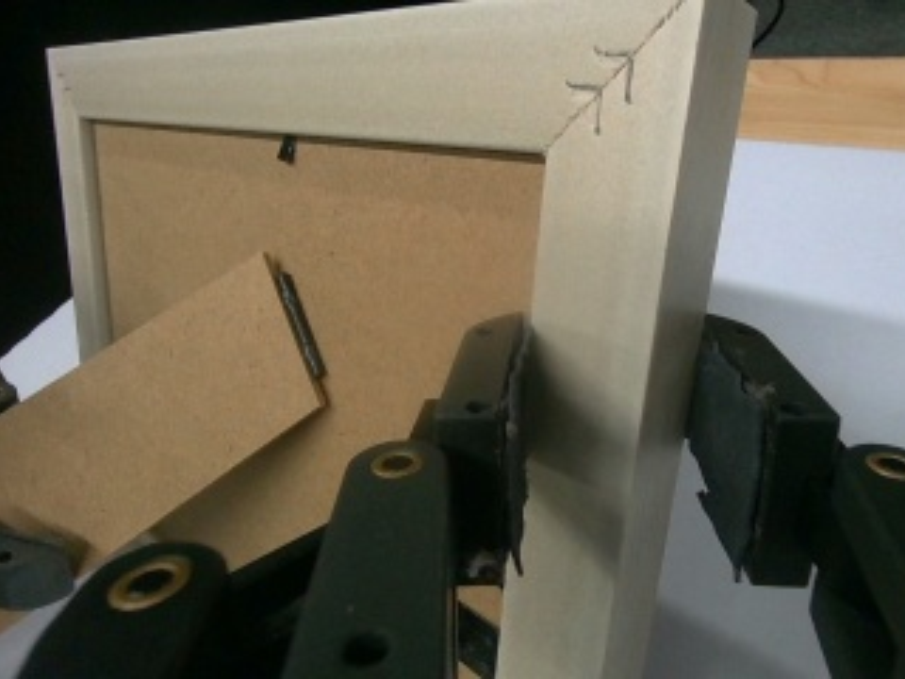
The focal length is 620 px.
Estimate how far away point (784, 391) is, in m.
0.080
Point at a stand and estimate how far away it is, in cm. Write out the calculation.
Location: (131, 411)
Edges: (97, 356), (188, 499)
Span in the image = √((188 - 97)² + (499 - 356)²) = 169 px
Physical span ≈ 4.9 cm
Distance = focal length · physical span / span in the image = 620 · 4.9 / 169 = 18.0 cm
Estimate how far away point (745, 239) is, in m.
0.263
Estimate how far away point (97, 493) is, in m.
0.174
